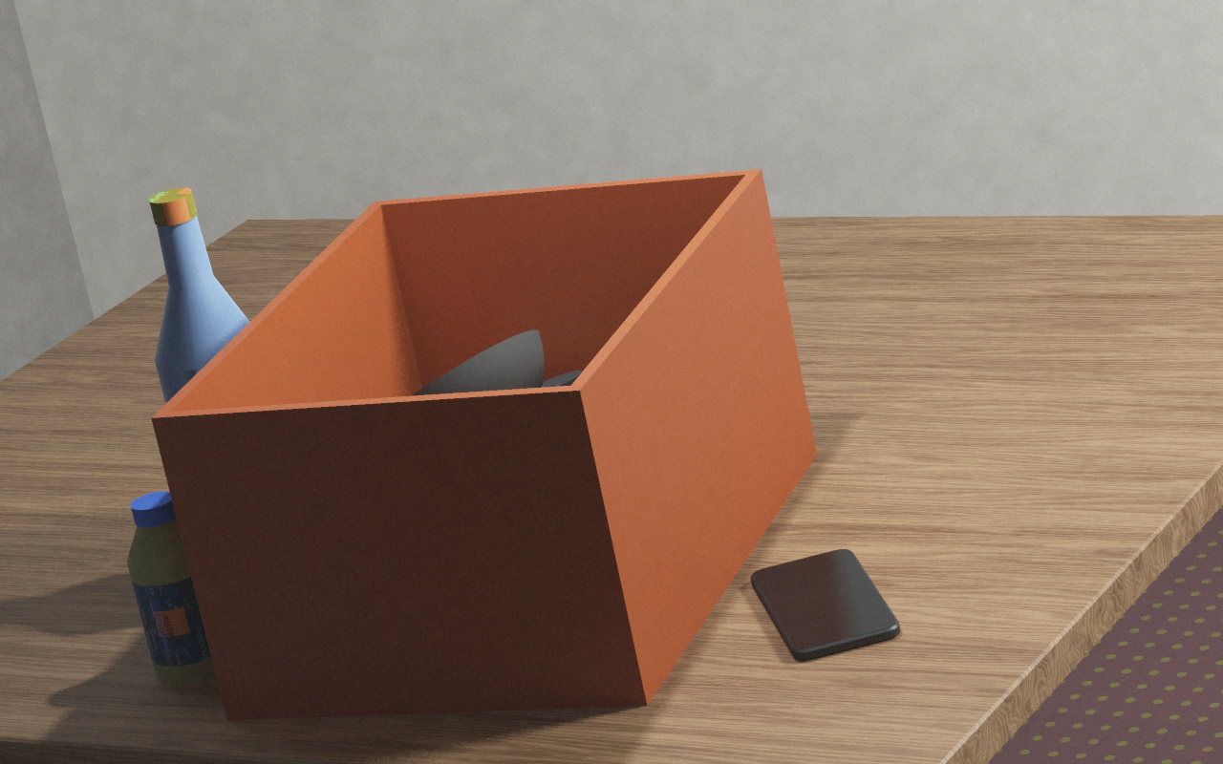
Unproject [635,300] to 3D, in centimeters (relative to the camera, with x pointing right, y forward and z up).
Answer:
(1.8, 308.5, 5.9)

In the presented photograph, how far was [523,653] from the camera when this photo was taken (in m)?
2.766

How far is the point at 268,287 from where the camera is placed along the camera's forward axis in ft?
12.174

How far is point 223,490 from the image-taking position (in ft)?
9.153

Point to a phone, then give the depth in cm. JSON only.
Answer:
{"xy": [825, 604], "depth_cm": 282.4}

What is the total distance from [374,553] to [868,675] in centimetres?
32.8

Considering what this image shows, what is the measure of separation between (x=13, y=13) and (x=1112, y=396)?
2.721m

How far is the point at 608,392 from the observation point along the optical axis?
8.927 feet

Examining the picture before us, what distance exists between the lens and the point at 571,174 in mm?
5398

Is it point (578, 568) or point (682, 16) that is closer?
point (578, 568)

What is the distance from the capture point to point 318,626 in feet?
9.211

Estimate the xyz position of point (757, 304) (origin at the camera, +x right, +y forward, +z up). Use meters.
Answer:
(0.102, 2.997, 0.054)

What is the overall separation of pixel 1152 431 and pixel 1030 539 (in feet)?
0.596

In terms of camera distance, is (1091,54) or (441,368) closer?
(441,368)

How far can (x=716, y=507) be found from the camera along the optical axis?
2894mm

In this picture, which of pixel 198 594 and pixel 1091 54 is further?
pixel 1091 54

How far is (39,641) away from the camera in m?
3.057

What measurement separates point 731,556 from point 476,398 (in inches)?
11.48
